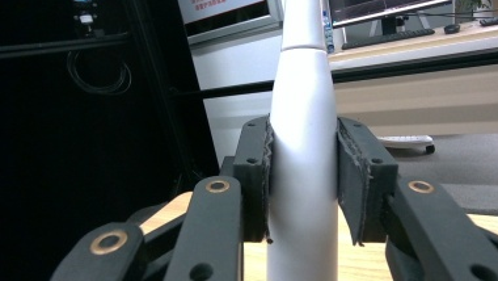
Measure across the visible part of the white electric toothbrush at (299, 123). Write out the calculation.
Real span: about 2.4 cm
Edge pixels: (270, 123), (336, 123)
Apparent span = 336 - 270 = 66 px
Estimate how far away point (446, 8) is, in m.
1.650
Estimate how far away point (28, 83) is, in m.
1.001
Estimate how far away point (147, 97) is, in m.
1.393
